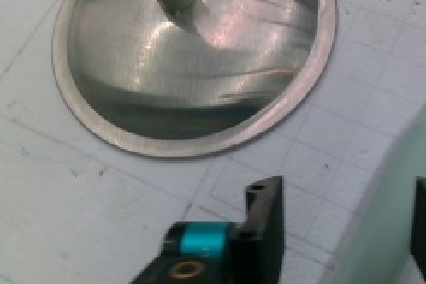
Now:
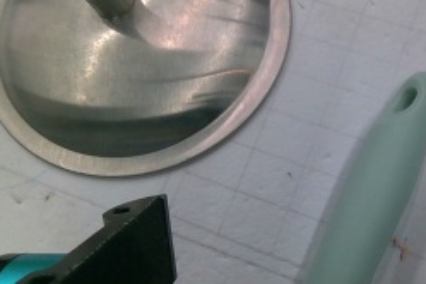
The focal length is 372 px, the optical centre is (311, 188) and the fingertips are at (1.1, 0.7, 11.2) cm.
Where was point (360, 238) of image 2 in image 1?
[392, 229]
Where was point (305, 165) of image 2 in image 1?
[342, 158]
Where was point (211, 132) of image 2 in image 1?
[255, 122]
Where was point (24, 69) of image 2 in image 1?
[90, 55]
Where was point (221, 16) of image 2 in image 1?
[272, 17]
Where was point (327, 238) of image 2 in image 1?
[360, 228]
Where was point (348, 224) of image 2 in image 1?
[381, 216]
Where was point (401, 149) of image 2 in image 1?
out of view
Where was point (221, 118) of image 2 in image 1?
[266, 110]
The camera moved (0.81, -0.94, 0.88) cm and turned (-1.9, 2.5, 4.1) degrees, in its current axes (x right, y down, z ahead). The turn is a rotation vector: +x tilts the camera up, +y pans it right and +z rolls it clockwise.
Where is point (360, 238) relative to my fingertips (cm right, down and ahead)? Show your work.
Same point in image 1: (392, 229)
Lens distortion: small
Without the rotation = (392, 229) rotated by (1.9, -2.5, -4.1) degrees = (377, 211)
Shift in y = 211 − 238 = -27 px
Pixels from centre = 211 − 188 = 23 px
Depth = (focal length × move down − pixels from centre × move ahead) ÷ shift = (372 × (-0.94) − 23 × 0.88) ÷ (-27) = (-349.68 − 20.24) ÷ (-27) = -369.92 ÷ (-27) = 13.7 cm
Right of the camera = (x − centre x) × depth ÷ focal length = (360 − 311) × 13.7 ÷ 372 = 1.8 cm
Down from the camera = (y − centre y) × depth ÷ focal length = (238 − 188) × 13.7 ÷ 372 = 1.8 cm
From the fingertips = (right, down, depth) − fingertips = (1.8, 1.8, 13.7) − (1.1, 0.7, 11.2) = (0.7, 1.1, 2.5) cm
If I closed now, would that point be between the fingertips? no
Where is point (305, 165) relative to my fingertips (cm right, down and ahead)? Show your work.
Same point in image 1: (342, 158)
Lens distortion: small
Without the rotation = (342, 158) rotated by (1.9, -2.5, -4.1) degrees = (323, 144)
Shift in y = 144 − 165 = -21 px
Pixels from centre = 144 − 188 = -44 px
Depth = (focal length × move down − pixels from centre × move ahead) ÷ shift = (372 × (-0.94) − (-44) × 0.88) ÷ (-21) = (-349.68 − (-38.72)) ÷ (-21) = -310.96 ÷ (-21) = 14.8 cm
Right of the camera = (x − centre x) × depth ÷ focal length = (305 − 311) × 14.8 ÷ 372 = -0.2 cm
Down from the camera = (y − centre y) × depth ÷ focal length = (165 − 188) × 14.8 ÷ 372 = -0.9 cm
From the fingertips = (right, down, depth) − fingertips = (-0.2, -0.9, 14.8) − (1.1, 0.7, 11.2) = (-1.3, -1.6, 3.6) cm
If I closed now, would that point be between the fingertips? no
